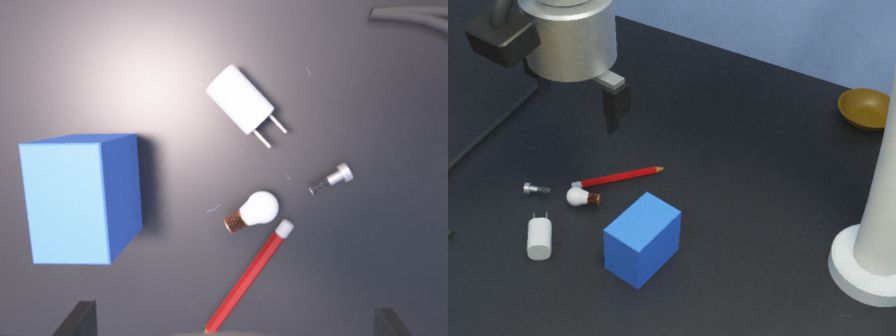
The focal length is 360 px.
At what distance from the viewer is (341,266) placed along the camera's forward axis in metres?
0.239

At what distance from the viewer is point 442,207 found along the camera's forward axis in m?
0.226

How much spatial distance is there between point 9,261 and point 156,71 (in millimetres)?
169

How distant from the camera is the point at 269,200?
0.218 m

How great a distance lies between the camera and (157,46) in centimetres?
22.3

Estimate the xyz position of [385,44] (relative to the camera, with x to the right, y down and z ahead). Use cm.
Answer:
(9.5, -7.3, 21.2)

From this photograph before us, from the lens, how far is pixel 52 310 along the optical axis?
0.262m

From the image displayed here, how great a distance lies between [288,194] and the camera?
23.3 cm

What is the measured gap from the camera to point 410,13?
0.661 feet

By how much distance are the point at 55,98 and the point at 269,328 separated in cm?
21.0

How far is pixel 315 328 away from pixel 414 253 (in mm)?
84

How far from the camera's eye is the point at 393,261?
235 millimetres

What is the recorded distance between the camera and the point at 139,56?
0.225 m

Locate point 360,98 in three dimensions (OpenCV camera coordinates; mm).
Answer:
(83, -42, 218)

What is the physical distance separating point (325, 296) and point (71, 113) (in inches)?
8.15

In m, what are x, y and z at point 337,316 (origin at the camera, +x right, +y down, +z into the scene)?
(0.078, 0.101, 0.245)
